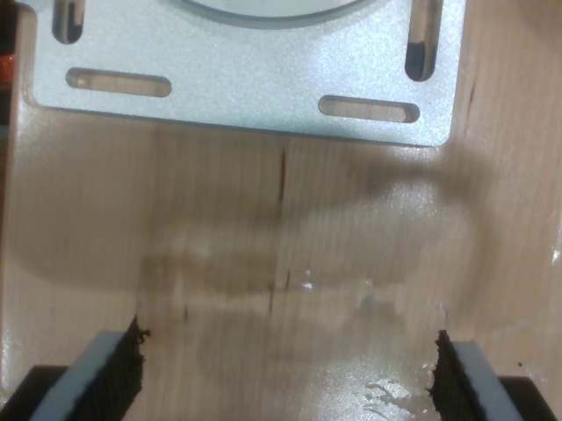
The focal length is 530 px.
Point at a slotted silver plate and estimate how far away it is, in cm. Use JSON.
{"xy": [255, 97], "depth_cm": 16.6}
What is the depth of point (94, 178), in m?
0.171
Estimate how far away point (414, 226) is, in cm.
17.6
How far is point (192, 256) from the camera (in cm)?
17.5
